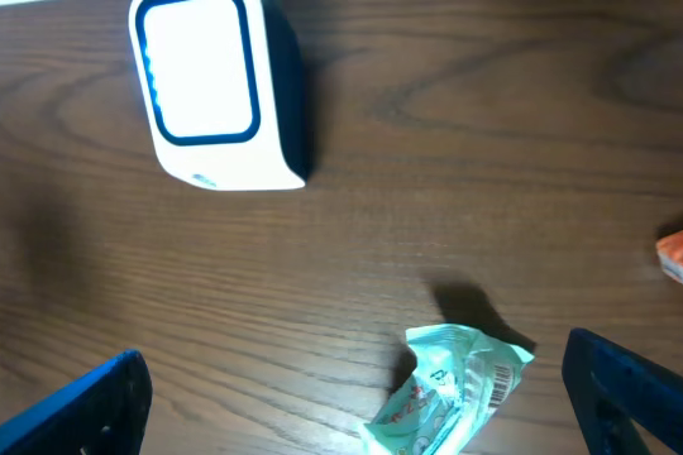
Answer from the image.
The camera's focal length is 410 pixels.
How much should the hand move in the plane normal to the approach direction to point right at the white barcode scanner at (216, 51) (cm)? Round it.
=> The gripper should go 7 cm left and 7 cm up.
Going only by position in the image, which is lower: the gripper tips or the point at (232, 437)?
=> The point at (232, 437) is lower in the image.
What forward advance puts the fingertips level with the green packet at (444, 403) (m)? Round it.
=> 0.10 m more.
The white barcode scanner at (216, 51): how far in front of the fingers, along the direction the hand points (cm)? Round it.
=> 18 cm in the pointing direction.
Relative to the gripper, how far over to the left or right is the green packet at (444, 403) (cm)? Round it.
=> From here, 6 cm right.
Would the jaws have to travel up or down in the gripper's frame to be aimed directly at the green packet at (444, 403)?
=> For pointing at the green packet at (444, 403), the required vertical shift in the gripper's own frame is down.
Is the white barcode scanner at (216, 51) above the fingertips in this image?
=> Yes.
